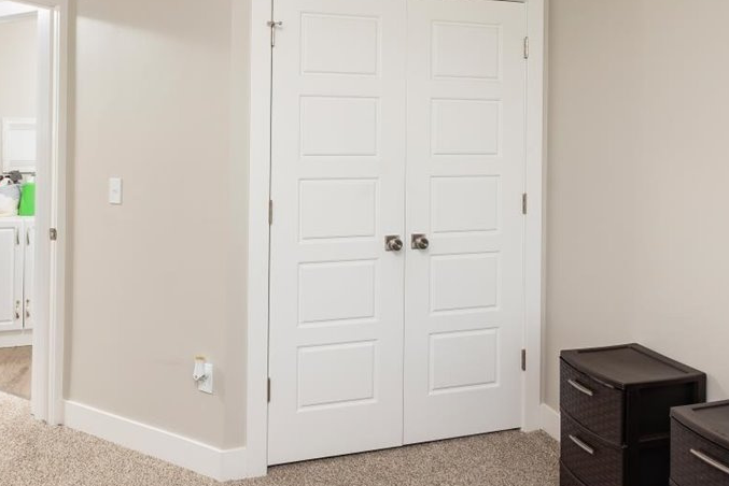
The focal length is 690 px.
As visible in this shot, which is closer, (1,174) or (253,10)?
(253,10)

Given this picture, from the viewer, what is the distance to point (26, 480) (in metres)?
2.86

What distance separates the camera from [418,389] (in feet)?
10.8

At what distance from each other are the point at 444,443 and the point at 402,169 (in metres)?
1.34

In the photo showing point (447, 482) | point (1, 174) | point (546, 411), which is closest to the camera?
point (447, 482)

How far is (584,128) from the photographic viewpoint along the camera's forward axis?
3198mm

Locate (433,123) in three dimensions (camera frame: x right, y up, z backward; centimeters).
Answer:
(32, 56, -325)

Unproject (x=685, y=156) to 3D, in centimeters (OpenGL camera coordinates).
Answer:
(119, 32, -261)

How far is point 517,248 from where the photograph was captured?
344 centimetres

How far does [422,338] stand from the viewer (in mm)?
3290

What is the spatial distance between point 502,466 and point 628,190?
1.32 metres

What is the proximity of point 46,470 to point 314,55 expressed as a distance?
7.11 feet

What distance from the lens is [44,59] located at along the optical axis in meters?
3.43

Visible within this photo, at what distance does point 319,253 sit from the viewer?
3101mm

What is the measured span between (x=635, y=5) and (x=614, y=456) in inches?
70.4

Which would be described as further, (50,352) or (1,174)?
(1,174)

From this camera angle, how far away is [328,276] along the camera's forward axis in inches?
123

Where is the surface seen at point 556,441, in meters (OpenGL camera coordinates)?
(0.93, -0.97, -3.35)

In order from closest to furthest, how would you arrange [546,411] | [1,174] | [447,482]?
[447,482], [546,411], [1,174]

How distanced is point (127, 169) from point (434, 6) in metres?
1.62

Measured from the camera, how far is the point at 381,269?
3.21 metres

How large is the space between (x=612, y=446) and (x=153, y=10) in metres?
2.63

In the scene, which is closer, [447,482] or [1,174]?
[447,482]
